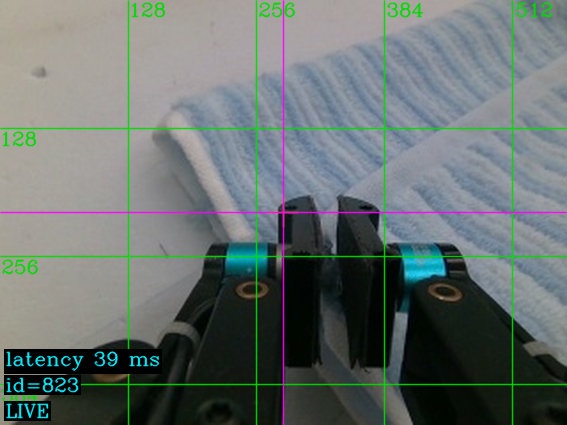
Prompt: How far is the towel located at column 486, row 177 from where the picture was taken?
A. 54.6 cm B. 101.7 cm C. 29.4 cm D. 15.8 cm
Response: D. 15.8 cm

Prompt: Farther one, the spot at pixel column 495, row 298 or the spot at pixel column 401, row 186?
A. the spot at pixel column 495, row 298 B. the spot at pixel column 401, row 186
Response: B. the spot at pixel column 401, row 186

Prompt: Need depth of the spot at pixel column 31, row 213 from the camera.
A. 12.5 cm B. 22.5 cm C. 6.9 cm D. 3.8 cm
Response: A. 12.5 cm

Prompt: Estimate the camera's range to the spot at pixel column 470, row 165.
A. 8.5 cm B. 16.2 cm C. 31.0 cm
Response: B. 16.2 cm

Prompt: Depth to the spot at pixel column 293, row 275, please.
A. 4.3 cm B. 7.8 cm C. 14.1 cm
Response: B. 7.8 cm

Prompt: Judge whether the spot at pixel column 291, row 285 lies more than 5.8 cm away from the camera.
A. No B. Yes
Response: B. Yes

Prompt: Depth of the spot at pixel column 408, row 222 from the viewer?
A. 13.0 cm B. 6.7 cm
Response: A. 13.0 cm

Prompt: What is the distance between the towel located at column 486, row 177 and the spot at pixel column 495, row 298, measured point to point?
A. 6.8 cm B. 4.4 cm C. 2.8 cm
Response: A. 6.8 cm

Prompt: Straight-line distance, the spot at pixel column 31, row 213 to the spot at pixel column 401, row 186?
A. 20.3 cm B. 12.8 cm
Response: B. 12.8 cm

